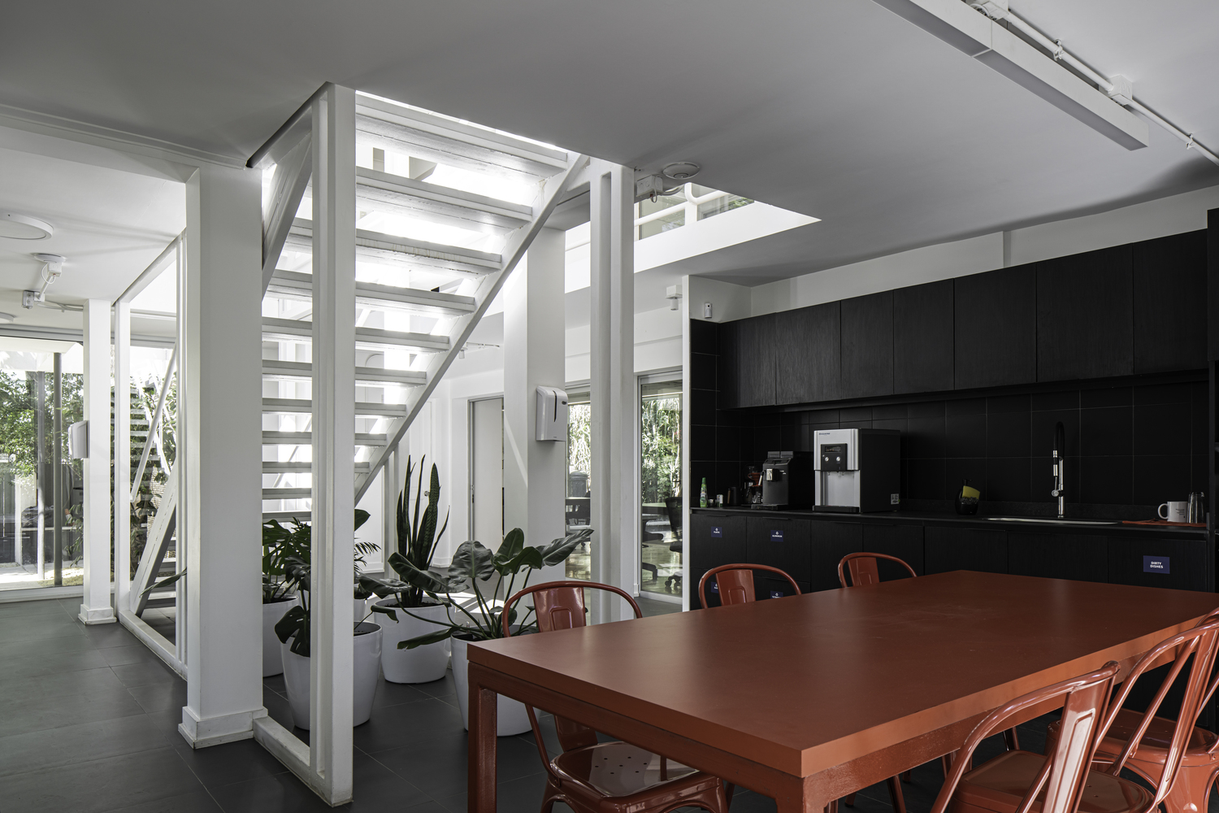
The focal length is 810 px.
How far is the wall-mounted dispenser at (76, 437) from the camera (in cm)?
638.4
